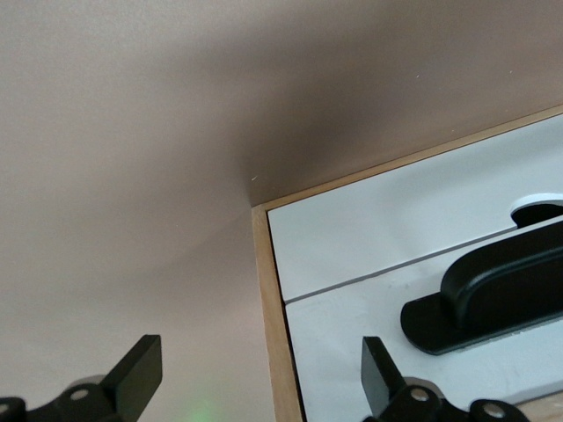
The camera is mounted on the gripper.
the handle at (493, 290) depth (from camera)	16.2 cm.
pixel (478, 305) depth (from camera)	16.5 cm.
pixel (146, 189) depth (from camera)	26.4 cm.
